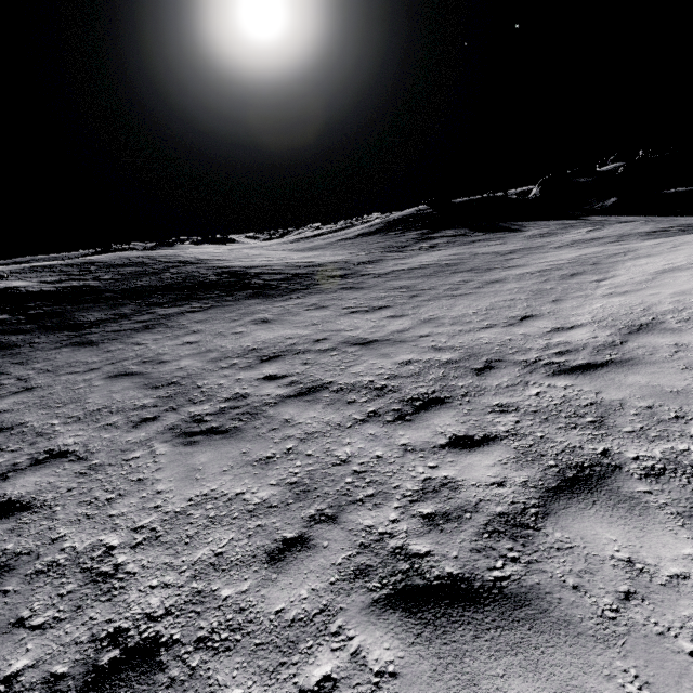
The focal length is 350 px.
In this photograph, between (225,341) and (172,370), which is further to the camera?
(225,341)

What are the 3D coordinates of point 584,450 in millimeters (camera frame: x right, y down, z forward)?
(2472, 1087, 3604)

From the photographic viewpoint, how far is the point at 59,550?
3582mm

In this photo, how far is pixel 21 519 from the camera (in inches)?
163

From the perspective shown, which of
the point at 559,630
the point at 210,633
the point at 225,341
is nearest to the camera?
the point at 559,630

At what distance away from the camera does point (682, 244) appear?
11.1 meters

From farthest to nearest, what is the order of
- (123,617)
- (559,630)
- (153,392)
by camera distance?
1. (153,392)
2. (123,617)
3. (559,630)

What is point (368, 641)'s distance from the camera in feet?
7.67

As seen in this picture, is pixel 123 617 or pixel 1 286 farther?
pixel 1 286

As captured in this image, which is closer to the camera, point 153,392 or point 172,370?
point 153,392

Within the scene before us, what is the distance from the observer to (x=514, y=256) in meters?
15.4

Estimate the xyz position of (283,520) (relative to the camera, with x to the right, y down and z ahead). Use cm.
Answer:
(-64, 175, 349)

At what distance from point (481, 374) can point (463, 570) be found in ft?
11.6

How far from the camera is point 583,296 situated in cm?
840

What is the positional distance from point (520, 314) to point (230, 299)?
10.8m

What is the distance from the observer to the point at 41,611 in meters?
2.97

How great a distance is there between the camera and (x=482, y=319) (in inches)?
320

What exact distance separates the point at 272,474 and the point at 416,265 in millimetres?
13873

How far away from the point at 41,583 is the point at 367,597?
10.1 ft

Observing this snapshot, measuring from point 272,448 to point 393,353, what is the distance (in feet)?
11.1

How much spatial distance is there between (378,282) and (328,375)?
26.8 ft

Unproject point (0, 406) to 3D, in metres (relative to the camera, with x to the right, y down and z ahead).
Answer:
(-7.39, 1.28, 7.40)

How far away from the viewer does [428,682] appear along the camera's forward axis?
2.06 metres
